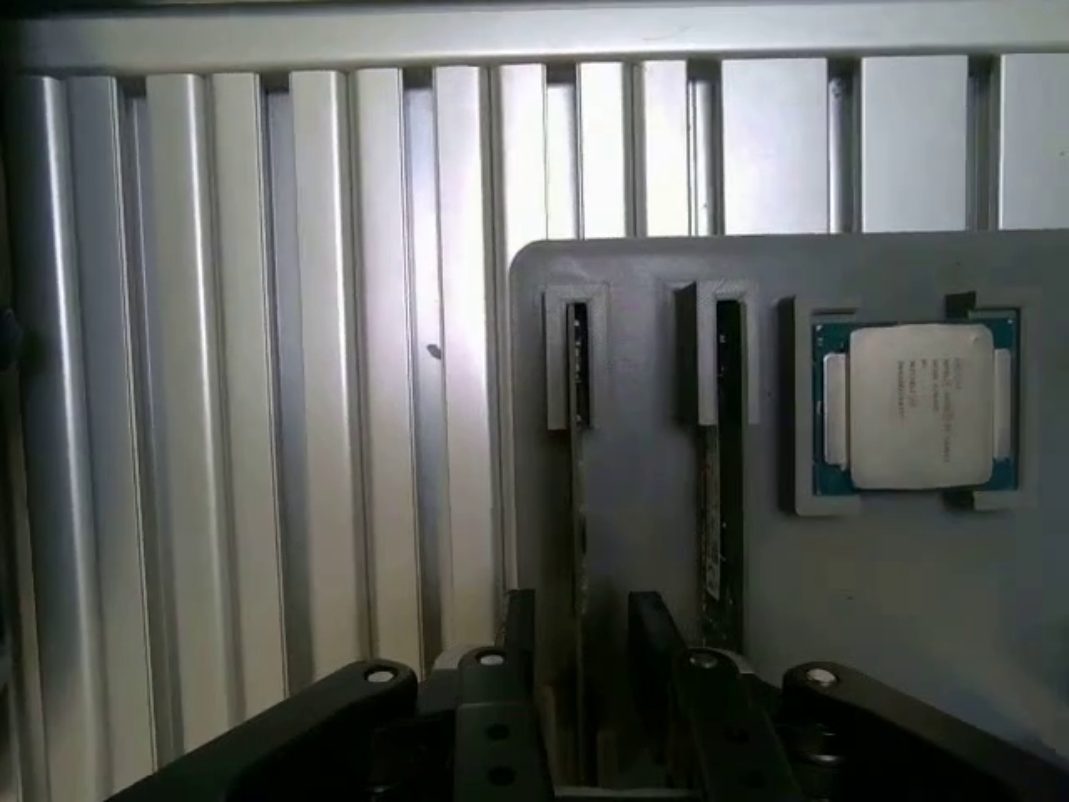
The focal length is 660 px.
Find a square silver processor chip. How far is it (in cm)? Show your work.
Location: (922, 388)
Opposite edges: (921, 324), (921, 488)
Span in the image = 488 − 324 = 164 px
True span ≈ 4.2 cm
Depth = focal length × true span / span in the image = 660 × 4.2 / 164 = 16.9 cm
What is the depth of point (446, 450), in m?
0.193
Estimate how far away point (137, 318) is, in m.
0.191
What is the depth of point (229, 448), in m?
0.193
